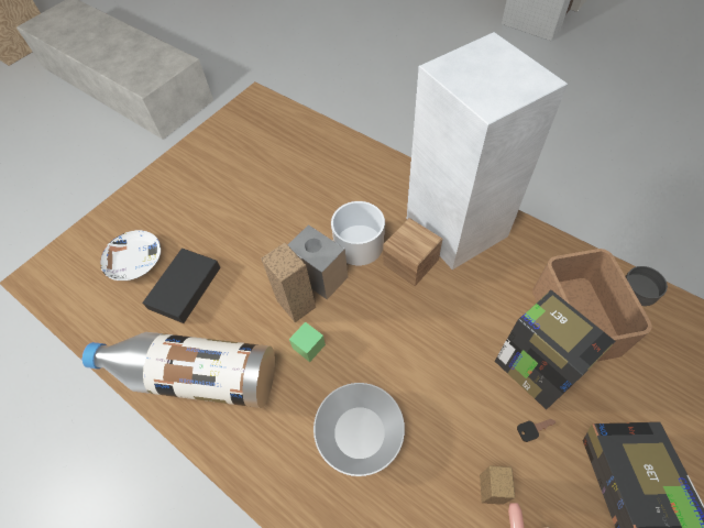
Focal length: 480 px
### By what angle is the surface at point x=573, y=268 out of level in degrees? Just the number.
90

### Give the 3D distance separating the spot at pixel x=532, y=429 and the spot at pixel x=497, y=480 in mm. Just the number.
97

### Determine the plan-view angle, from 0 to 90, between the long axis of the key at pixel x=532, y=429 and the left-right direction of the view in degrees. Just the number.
17

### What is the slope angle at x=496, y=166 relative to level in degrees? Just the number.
90

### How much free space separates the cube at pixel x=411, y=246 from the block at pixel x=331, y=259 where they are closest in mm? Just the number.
51

